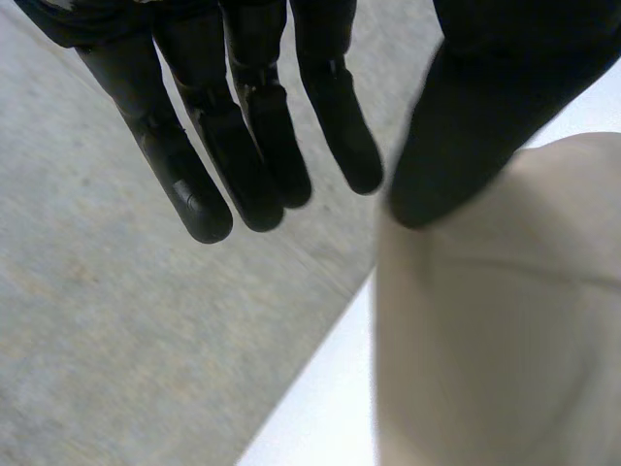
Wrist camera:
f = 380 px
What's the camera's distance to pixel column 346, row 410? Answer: The depth is 543 millimetres.
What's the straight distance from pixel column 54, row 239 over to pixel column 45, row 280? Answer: It comes to 64 millimetres.
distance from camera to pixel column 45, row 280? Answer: That's 582 millimetres.
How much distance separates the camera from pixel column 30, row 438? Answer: It's about 570 millimetres away.
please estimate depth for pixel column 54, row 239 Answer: Maybe 588 millimetres.
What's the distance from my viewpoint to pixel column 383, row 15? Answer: It's roughly 775 millimetres from the lens.
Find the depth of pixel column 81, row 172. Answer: That's 602 millimetres.
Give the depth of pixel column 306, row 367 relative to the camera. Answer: 690 millimetres.
